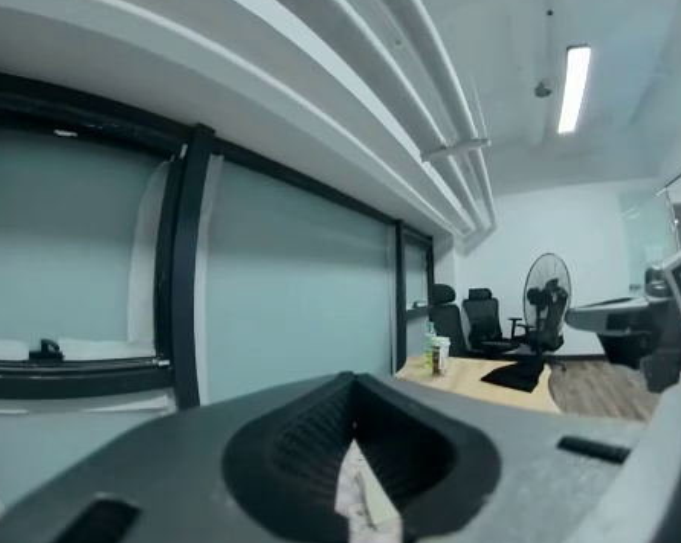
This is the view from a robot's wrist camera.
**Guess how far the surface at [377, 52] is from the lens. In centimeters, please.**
61.2 centimeters.

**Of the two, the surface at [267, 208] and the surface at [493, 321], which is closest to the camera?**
Looks like the surface at [267, 208].

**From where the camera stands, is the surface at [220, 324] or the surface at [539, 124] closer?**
The surface at [220, 324] is closest.

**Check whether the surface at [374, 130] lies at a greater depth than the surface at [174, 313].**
Yes

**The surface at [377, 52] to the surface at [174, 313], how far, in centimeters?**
Roughly 113.1 centimeters.

